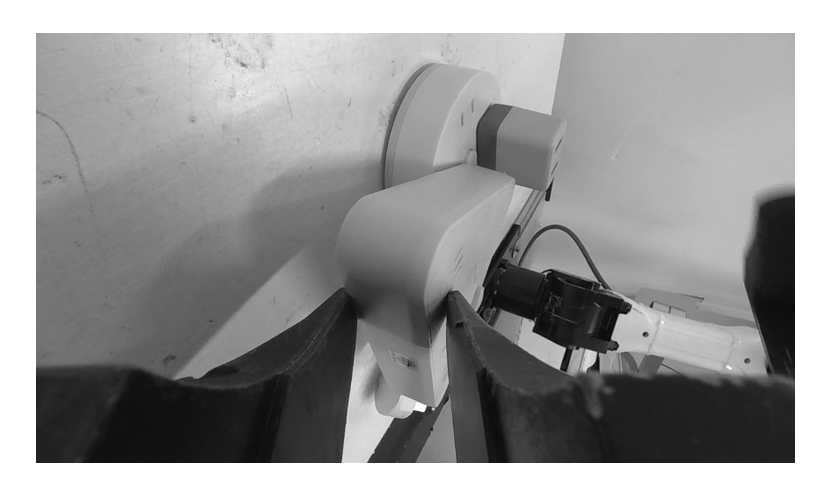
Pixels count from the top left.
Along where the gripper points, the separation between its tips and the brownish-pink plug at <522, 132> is 4 inches.
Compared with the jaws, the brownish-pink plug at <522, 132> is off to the right.
